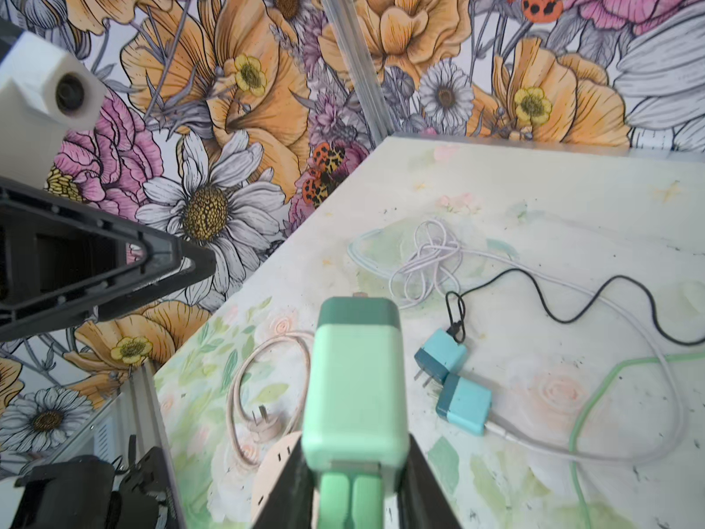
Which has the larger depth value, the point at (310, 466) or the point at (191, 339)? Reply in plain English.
The point at (191, 339), by depth.
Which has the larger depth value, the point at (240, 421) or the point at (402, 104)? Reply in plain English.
The point at (402, 104), by depth.
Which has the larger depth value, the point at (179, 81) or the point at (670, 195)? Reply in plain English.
The point at (179, 81), by depth.
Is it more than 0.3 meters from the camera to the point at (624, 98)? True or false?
true
